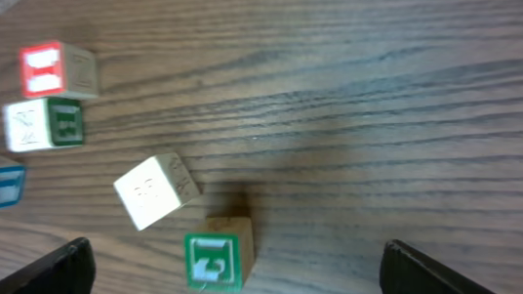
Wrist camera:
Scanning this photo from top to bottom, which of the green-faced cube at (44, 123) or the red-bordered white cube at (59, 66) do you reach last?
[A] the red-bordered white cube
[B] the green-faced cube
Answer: [B]
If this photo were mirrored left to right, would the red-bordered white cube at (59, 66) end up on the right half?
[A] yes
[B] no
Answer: [A]
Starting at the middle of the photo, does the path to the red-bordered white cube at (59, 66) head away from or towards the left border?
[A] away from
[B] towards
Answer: [B]
